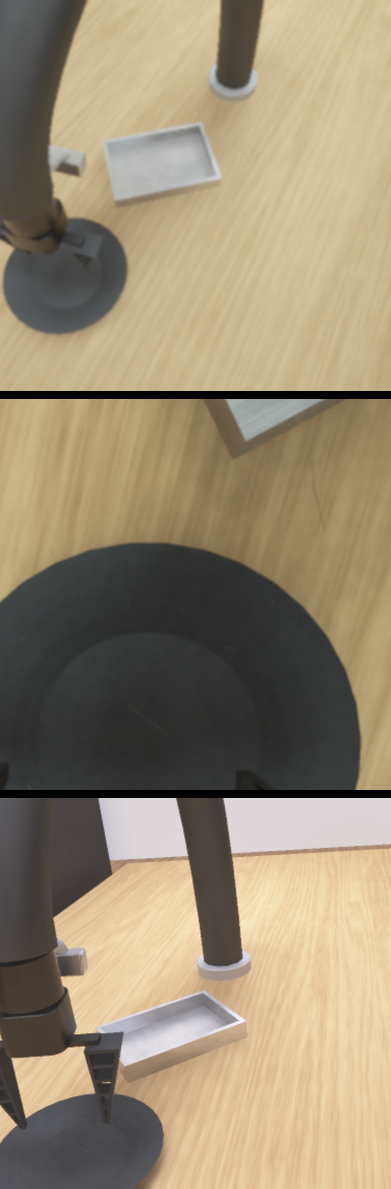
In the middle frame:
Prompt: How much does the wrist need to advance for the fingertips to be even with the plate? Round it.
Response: approximately 4 cm

